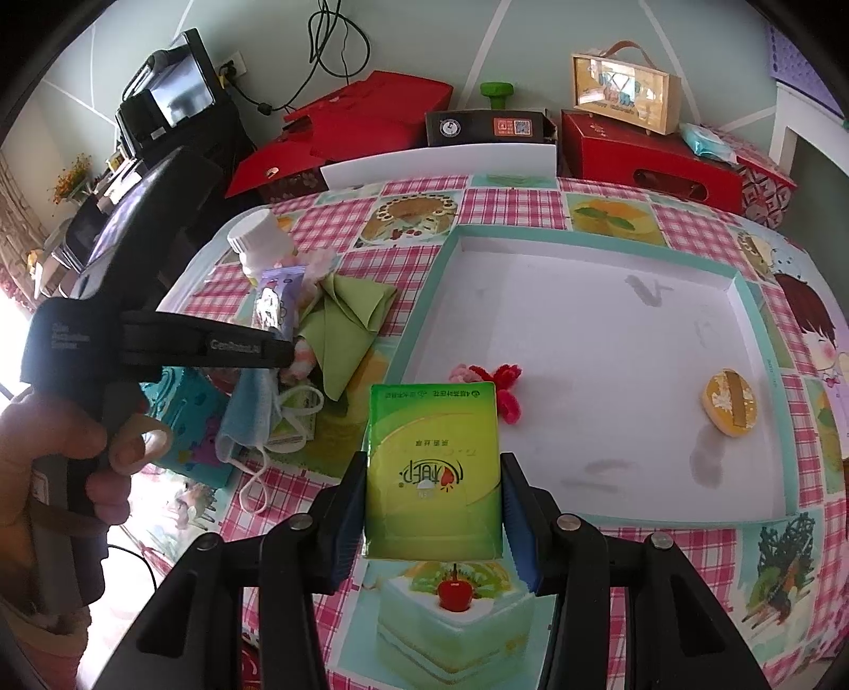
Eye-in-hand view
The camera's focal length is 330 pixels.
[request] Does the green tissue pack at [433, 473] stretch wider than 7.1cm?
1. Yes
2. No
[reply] 2
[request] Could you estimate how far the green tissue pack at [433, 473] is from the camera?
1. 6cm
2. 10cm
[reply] 2
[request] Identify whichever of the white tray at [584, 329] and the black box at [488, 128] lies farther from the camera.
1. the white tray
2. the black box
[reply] 2
